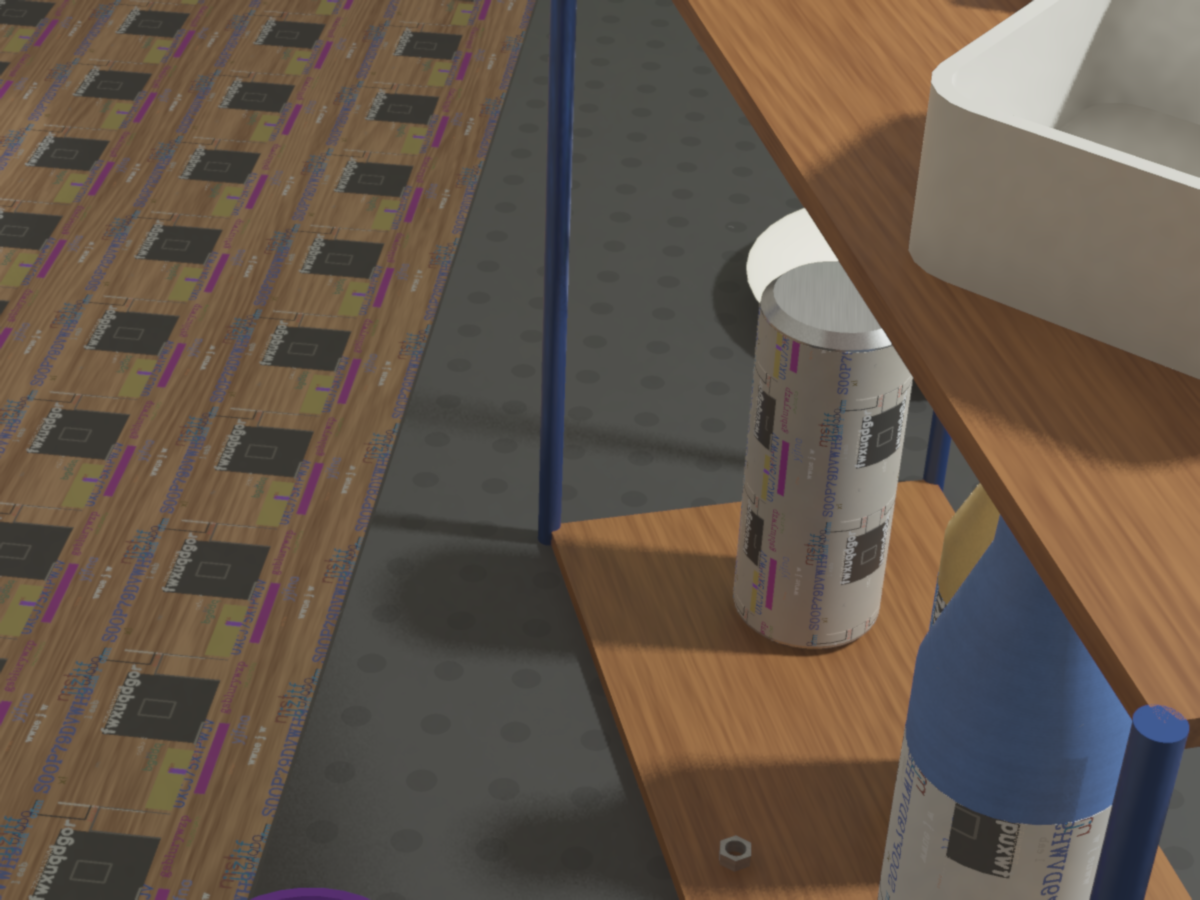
Depth-wise, which is further back, the point at (591,449) or the point at (833,317)?
A. the point at (591,449)
B. the point at (833,317)
=> A.
The can located at (818,462) is how far from the camera?
A. 111.5 cm
B. 71.9 cm
C. 46.4 cm
=> B.
How far into the scene is the nut located at (735,847), counting from the camera?
A. 38.3 cm
B. 223.9 cm
C. 68.9 cm
D. 124.2 cm
=> C.
Give me the depth of the point at (837,539).
A. 73.8 cm
B. 105.5 cm
C. 215.8 cm
D. 150.9 cm
=> A.
Along the viewing direction, how far away is the point at (177,311)?
A. 123.3 cm
B. 427.3 cm
C. 229.6 cm
=> C.
Find how much deeper the point at (231,482) is than the point at (683,545) in this image.
A. 1236.8 cm
B. 123.7 cm
C. 574.1 cm
D. 266.5 cm
=> B.
how far the nut located at (735,847) from the can located at (818,462)
A. 6.0 cm
B. 12.9 cm
C. 27.7 cm
D. 59.5 cm
=> B.
